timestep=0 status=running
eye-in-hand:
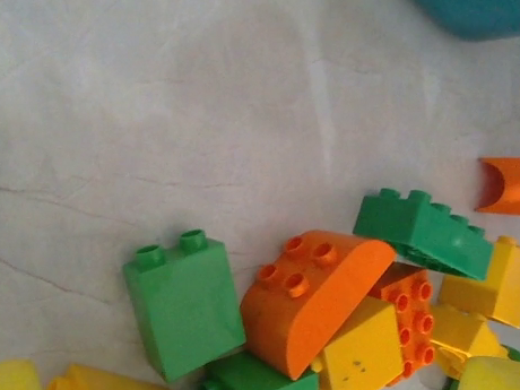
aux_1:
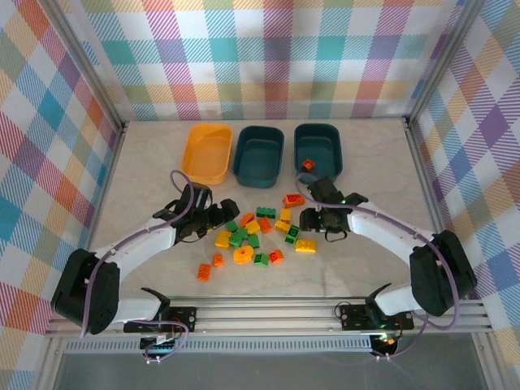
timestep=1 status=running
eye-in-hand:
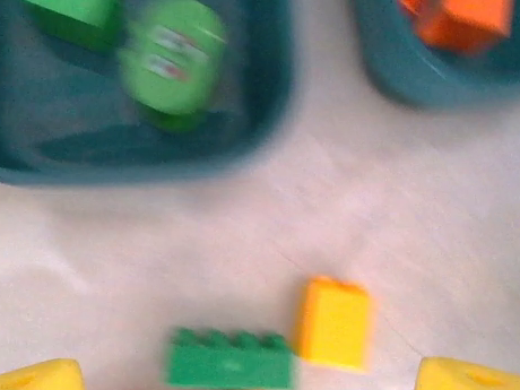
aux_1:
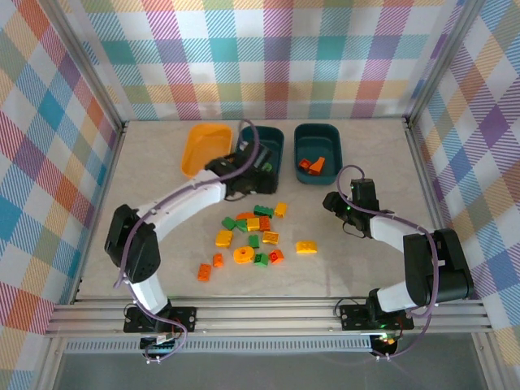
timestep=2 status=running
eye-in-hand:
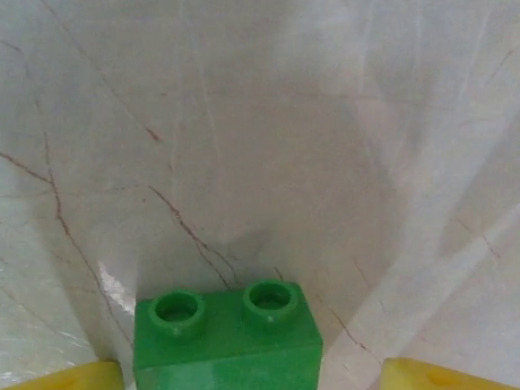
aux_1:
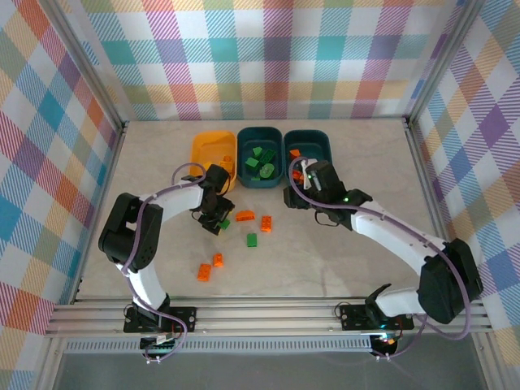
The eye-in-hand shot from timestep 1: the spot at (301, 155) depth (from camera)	10.4 in.
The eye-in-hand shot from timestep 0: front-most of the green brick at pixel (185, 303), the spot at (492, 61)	The green brick at pixel (185, 303).
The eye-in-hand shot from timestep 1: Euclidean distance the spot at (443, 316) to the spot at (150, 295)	6.8 in.
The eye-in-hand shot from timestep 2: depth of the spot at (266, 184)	2.9 in.
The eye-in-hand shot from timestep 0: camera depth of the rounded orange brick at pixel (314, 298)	5.9 in.
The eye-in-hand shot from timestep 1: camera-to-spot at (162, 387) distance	9.0 in.
